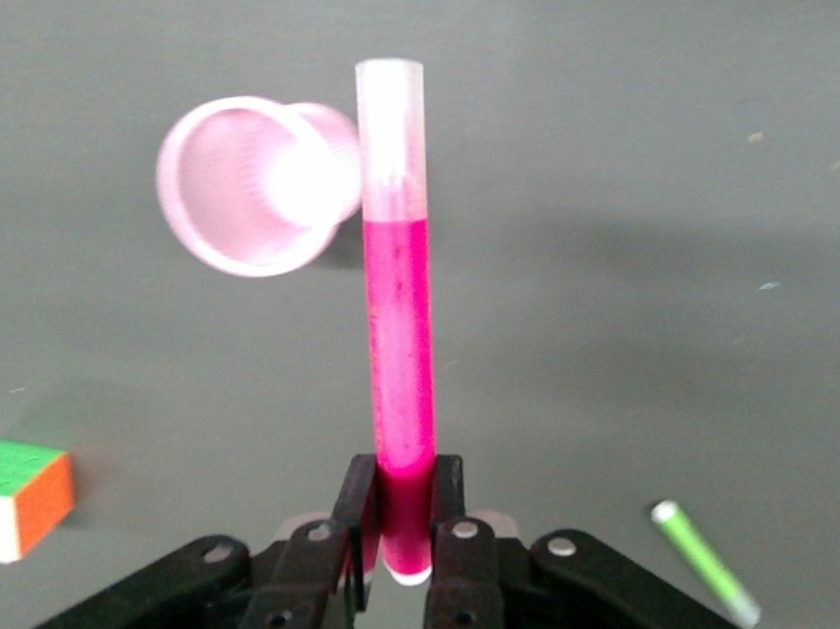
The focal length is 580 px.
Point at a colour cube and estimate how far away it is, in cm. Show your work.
Pixel: (14, 500)
Endpoints: (17, 444), (17, 559)
Size in pixels = 559 - 444 = 115 px
Actual size ~ 8.8 cm
Depth = focal length * actual size / size in pixels = 580 * 8.8 / 115 = 44.4 cm
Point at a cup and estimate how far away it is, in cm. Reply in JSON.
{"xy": [246, 189], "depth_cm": 37.5}
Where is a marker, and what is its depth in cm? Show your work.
Pixel: (396, 363)
Endpoints: (388, 59), (408, 583)
Size in pixels = sqrt((408 - 388)**2 + (583 - 59)**2) = 524 px
Actual size ~ 13.1 cm
Depth = focal length * actual size / size in pixels = 580 * 13.1 / 524 = 14.5 cm
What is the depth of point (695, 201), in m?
0.37
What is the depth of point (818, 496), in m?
0.43
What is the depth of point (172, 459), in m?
0.47
